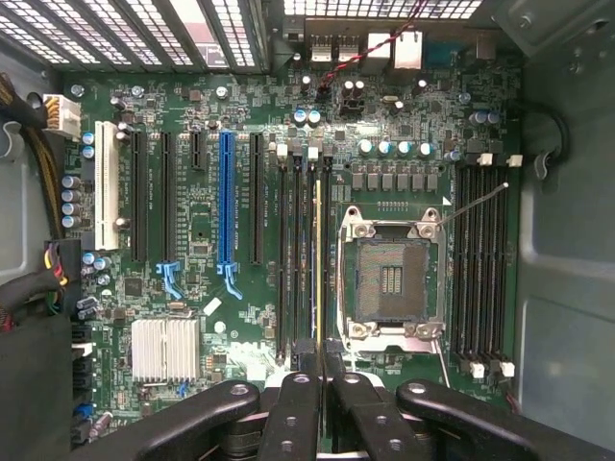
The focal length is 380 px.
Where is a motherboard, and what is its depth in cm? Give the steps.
Location: (253, 216)
Edge pixels: (84, 251), (516, 236)
Size in the image = sqrt((516 - 84)**2 + (251 - 236)**2) = 432 px
Actual size ~ 30.5 cm
Depth = focal length * actual size / size in the image = 380 * 30.5 / 432 = 26.8 cm
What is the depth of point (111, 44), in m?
0.221
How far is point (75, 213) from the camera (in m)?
0.260
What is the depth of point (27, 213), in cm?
23.8
